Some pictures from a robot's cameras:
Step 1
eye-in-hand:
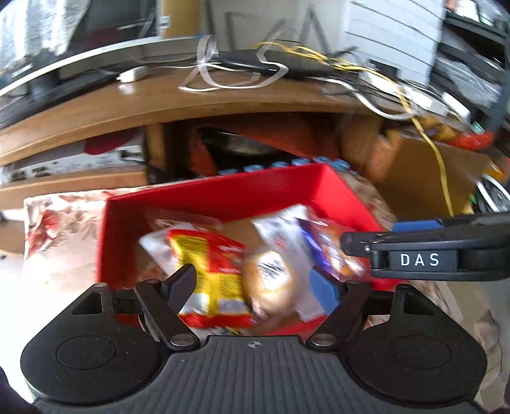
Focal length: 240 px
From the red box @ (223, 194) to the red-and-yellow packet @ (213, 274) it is 4 in.
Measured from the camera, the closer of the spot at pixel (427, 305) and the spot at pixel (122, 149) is the spot at pixel (427, 305).
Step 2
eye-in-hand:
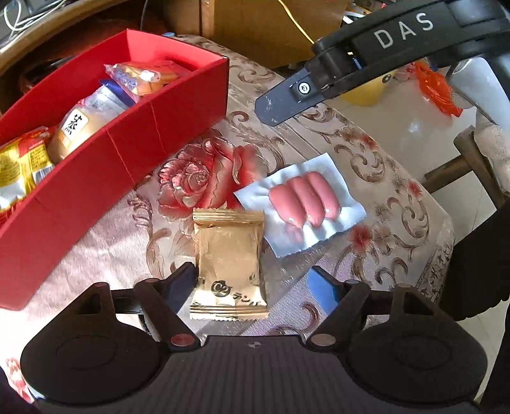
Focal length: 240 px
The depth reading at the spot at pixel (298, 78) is 4 in.
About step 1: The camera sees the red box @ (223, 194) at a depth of 11 in.
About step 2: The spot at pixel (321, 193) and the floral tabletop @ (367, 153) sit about 4 in from each other.
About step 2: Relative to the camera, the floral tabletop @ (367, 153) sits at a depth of 9 in.
